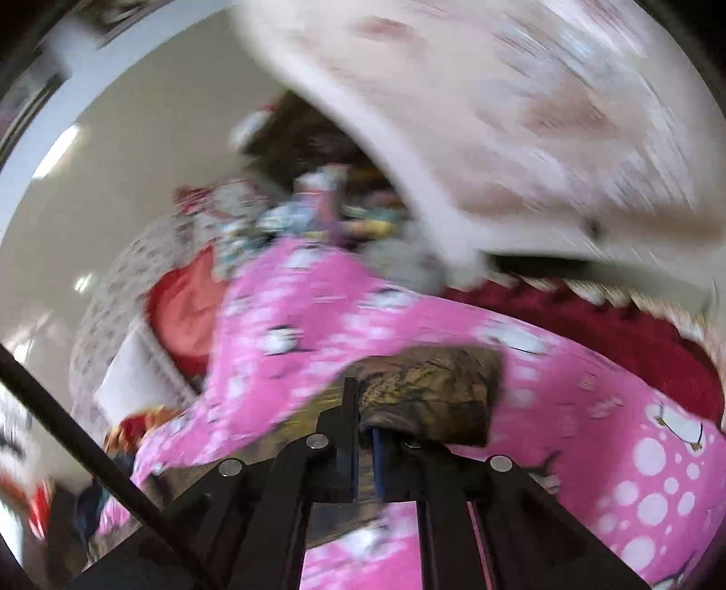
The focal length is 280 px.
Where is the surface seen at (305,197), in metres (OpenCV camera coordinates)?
(-0.090, -0.195, 0.436)

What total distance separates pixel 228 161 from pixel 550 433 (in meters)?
1.289

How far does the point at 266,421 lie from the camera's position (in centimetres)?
27.1

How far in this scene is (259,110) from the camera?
808 millimetres

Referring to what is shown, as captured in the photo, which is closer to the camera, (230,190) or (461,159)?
(461,159)

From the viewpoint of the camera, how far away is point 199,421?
0.407m

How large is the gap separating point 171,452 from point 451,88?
2.083ft

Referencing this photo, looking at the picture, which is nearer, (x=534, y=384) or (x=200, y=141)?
(x=534, y=384)

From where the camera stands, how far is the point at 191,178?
906 millimetres

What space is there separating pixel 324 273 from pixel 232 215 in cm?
60.9

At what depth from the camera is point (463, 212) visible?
0.251m

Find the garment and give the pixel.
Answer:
(431,395)

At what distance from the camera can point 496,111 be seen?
144 millimetres

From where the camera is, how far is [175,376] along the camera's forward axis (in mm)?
676

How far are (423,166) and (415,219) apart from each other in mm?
139

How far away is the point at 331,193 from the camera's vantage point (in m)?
0.372

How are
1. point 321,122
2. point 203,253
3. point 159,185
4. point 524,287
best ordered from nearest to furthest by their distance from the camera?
point 524,287, point 321,122, point 203,253, point 159,185

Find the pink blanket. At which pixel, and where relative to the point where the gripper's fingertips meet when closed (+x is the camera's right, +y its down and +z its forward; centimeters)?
(317, 309), offset (-4.4, -4.0, 15.9)

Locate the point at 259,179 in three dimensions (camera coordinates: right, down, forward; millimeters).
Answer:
(-365, -491, 897)
